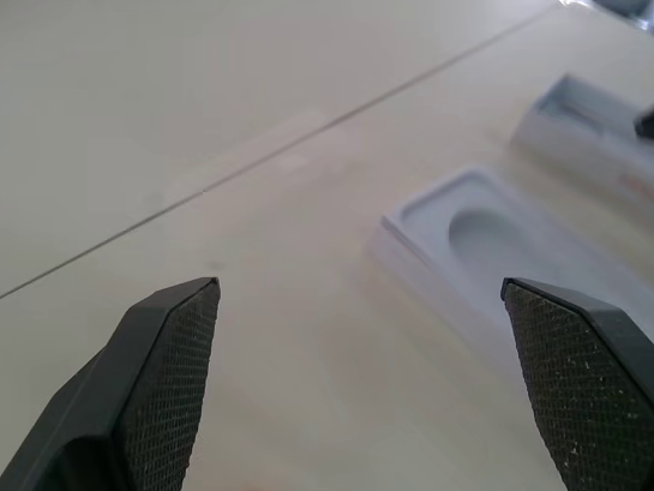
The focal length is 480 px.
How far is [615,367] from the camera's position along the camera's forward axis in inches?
2.62

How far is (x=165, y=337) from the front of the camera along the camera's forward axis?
7.0cm

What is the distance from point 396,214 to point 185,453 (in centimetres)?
19.9

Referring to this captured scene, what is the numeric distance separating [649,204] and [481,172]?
125 mm

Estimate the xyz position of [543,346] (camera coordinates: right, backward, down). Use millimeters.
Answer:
(39, -87, 19)

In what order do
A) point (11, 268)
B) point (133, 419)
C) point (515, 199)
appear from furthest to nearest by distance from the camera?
1. point (515, 199)
2. point (11, 268)
3. point (133, 419)

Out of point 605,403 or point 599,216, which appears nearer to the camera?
point 605,403

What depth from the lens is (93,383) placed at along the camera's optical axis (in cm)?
6.1

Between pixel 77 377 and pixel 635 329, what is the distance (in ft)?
0.27

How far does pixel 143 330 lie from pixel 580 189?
1.123ft

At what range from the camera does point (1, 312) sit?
0.605 feet

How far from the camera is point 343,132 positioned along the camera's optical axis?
12.62 inches

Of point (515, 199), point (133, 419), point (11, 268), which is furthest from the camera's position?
point (515, 199)

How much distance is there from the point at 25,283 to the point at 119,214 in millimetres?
54

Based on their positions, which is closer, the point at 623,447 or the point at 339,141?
the point at 623,447

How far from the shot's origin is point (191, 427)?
0.08 m

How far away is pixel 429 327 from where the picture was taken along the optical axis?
0.734ft

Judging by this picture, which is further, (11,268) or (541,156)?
(541,156)

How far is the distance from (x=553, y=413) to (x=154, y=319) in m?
0.07

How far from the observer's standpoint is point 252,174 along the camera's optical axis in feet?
0.89

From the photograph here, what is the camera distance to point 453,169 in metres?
0.32

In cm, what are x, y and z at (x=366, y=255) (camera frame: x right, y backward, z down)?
(2.0, -24.6, 0.5)

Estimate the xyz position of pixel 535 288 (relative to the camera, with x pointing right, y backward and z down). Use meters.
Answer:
(0.040, -0.092, 0.008)
